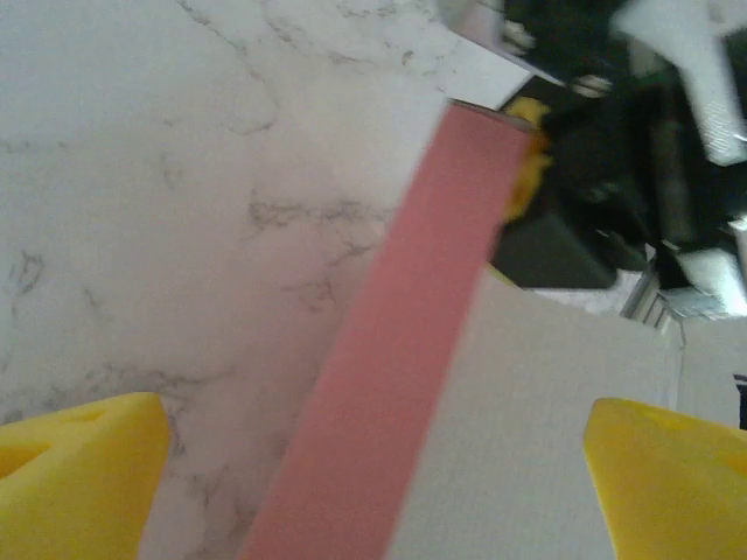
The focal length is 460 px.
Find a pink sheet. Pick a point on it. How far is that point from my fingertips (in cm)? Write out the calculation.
Where the fingertips would meet: pixel (376, 420), depth ~ 9.5 cm
Pink sheet: pixel (339, 489), depth ~ 10.2 cm
Ahead = object depth - fingertip depth = 10.2 - 9.5 = 0.7 cm
Right of the fingertips ~ -0.8 cm
Down from the fingertips ~ 1.8 cm
Distance = sqrt(ahead**2 + right**2 + down**2) = sqrt(0.7**2 + (-0.8)**2 + 1.8**2) = 2.1 cm
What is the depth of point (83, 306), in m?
0.151
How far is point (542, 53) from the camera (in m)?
0.094
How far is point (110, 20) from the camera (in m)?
0.161
